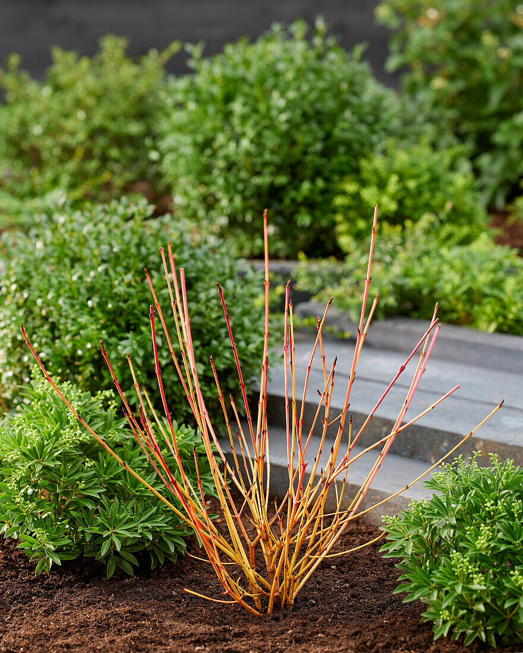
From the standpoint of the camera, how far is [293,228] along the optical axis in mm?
5164

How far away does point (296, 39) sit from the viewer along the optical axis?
5.26 m

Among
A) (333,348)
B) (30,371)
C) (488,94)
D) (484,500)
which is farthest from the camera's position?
(488,94)

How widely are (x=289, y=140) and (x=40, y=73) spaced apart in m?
5.29

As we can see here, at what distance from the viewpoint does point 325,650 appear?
1.82 metres

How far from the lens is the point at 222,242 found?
12.1ft

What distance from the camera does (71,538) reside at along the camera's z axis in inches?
88.8

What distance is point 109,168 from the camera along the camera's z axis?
6.63m

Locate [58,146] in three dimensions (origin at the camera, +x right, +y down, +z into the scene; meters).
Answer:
(-2.17, -1.92, 6.54)

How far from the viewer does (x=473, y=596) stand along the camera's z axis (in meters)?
1.68

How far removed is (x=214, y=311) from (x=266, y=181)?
6.74 feet

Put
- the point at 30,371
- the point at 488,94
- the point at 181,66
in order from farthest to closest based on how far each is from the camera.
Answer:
1. the point at 181,66
2. the point at 488,94
3. the point at 30,371

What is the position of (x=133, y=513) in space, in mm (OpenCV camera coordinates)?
(-471, 688, 2252)

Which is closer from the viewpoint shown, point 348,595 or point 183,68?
point 348,595

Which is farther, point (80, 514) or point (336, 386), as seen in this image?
point (336, 386)

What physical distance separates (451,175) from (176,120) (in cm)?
241

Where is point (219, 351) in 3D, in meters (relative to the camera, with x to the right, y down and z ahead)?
(-0.21, 0.13, 3.05)

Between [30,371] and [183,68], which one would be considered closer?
[30,371]

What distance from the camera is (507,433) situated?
2723 mm

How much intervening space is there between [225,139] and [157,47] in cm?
419

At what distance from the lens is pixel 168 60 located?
320 inches

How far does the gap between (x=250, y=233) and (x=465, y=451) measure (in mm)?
2986

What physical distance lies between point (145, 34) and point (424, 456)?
7.40 m
